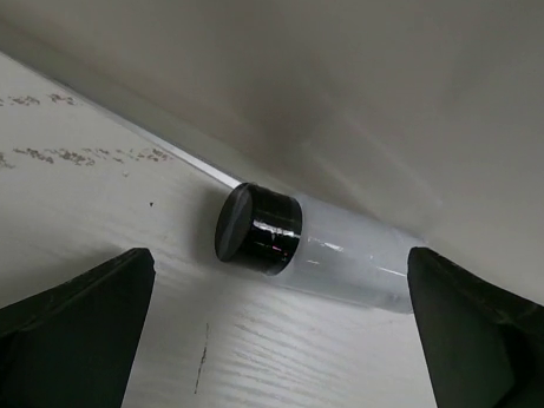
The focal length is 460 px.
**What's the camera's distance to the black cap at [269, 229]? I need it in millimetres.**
161 millimetres

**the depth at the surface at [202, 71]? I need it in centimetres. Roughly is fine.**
17 centimetres

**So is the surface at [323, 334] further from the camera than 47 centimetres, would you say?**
no

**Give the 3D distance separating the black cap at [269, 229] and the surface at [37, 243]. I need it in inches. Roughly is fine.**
3 inches

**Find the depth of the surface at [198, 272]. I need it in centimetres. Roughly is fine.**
17 centimetres

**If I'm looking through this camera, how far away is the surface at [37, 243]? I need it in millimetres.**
143 millimetres

